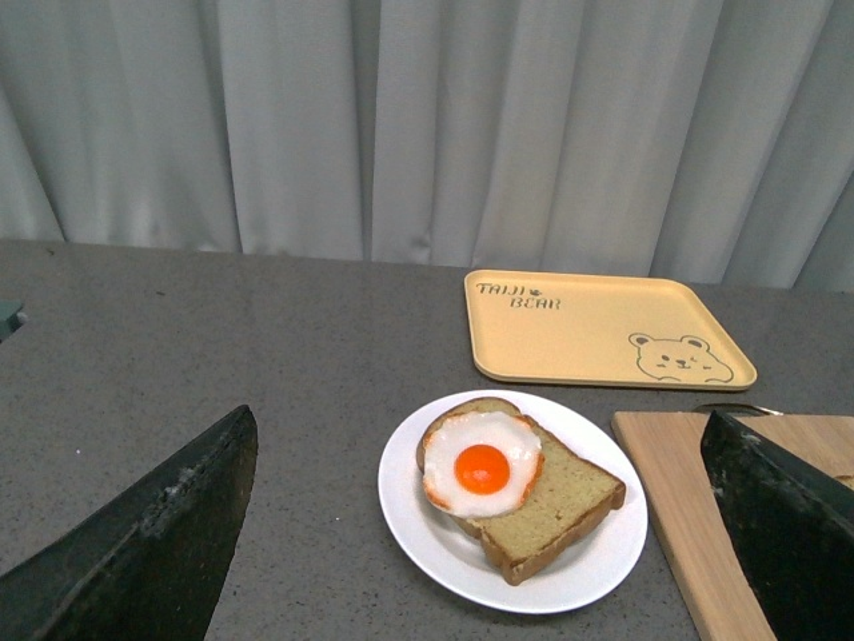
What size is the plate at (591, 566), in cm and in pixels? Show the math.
Real size ≈ 19.7 cm
Opposite edges: (381, 457), (642, 544)
Size in pixels = √((642 − 381)² + (544 − 457)²) = 275 px
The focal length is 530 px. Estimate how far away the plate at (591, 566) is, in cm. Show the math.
Depth = focal length × real size / size in pixels = 530 × 19.7 / 275 = 38.0 cm
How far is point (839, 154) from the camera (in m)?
0.66
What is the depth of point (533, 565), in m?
0.35
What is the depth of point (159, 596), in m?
0.07
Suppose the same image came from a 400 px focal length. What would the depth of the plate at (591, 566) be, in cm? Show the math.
Depth = focal length × real size / size in pixels = 400 × 19.7 / 275 = 28.7 cm
